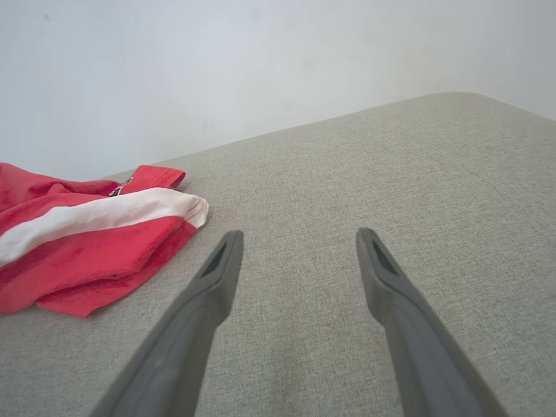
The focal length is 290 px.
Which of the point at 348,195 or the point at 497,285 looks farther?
the point at 348,195

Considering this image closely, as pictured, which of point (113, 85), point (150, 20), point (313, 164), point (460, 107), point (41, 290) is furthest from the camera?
point (113, 85)

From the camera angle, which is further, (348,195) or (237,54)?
(237,54)

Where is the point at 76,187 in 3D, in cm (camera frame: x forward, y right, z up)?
(29.0, -19.2, 2.0)

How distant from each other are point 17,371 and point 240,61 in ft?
1.839

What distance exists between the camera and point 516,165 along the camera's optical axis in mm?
231

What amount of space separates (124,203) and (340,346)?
0.187 meters

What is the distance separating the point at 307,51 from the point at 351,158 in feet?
1.188

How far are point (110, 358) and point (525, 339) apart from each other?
0.814ft

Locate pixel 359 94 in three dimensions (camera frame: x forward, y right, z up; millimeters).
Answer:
(602, 176, 243)

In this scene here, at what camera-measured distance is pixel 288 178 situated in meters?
0.300

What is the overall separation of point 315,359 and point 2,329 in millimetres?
254

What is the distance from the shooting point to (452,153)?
0.268 metres

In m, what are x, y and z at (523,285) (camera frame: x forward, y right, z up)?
(0.147, 0.147, -0.046)

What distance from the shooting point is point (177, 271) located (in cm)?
22.8

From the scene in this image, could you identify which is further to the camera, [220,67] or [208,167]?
[220,67]

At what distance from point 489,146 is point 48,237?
39.5cm

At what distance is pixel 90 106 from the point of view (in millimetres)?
616

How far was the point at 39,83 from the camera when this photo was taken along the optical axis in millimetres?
593

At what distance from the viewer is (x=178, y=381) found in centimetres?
6.0

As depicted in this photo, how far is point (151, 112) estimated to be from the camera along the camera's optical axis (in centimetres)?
62.4

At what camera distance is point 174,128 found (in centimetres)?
64.1

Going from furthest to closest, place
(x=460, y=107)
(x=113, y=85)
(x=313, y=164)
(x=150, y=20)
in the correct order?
(x=113, y=85), (x=150, y=20), (x=460, y=107), (x=313, y=164)
